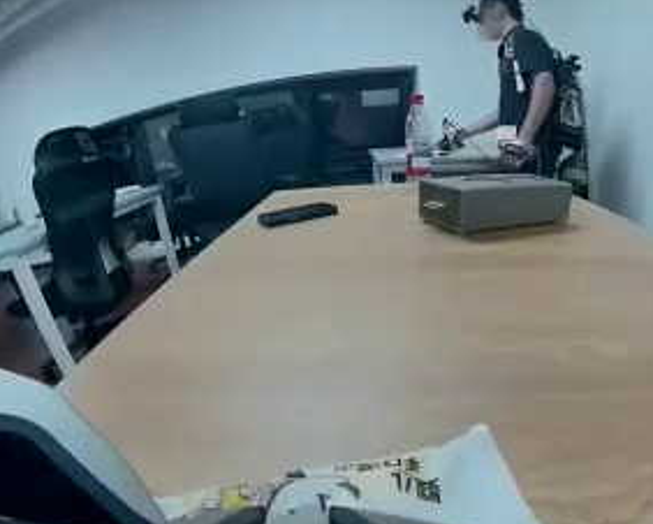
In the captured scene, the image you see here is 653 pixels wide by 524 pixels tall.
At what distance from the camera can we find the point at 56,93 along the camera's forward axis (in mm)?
2704

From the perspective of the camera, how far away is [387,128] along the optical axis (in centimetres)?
291.2

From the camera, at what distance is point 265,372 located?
249 millimetres

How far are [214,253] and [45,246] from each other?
1.161 metres

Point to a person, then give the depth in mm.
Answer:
(512, 68), 1401 mm

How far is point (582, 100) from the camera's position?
1.307m

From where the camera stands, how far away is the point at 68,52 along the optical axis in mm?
2580

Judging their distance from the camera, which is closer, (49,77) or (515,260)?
(515,260)

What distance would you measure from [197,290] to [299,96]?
2.751m

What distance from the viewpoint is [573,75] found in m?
1.291

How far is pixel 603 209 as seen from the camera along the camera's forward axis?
0.678 meters

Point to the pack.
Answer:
(459, 478)

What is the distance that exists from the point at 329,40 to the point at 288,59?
342 millimetres

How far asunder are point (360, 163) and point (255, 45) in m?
1.250

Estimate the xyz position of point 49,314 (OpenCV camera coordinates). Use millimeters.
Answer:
(-1119, 164, 1162)

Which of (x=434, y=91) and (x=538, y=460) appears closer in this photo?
(x=538, y=460)

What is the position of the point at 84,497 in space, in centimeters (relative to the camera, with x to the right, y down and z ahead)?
(-9.0, 8.4, 9.2)

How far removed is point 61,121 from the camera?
2.794m

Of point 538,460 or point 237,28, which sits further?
point 237,28
